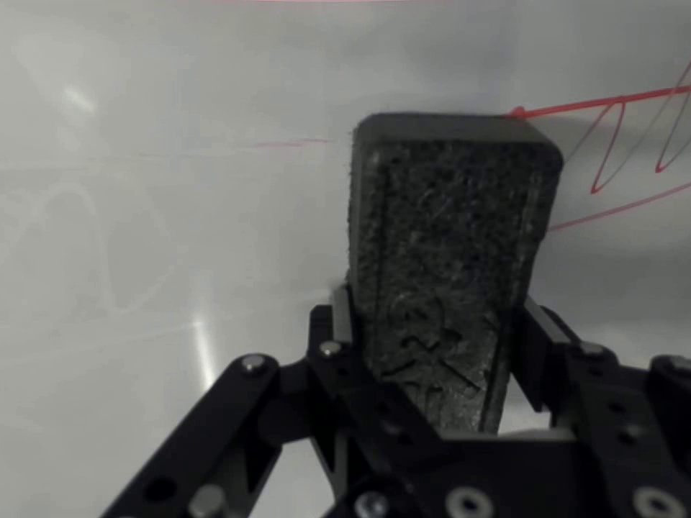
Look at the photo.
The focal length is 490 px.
[INFO] straight-line distance the red zigzag at (615, 146) to the whiteboard at (7, 447): 23.1 cm
[INFO] the whiteboard at (7, 447) distance to camera: 14.5 cm
[INFO] range to the spot at (258, 226): 14.8 cm
[INFO] the spot at (195, 291) depth (from camera): 14.9 cm
[INFO] proximity winner the thick red stroke at (643, 99) vs the spot at (291, 22): the spot at (291, 22)
[INFO] camera-to-eraser at (445, 237) distance: 13.7 cm
[INFO] camera depth of the spot at (170, 299): 14.6 cm
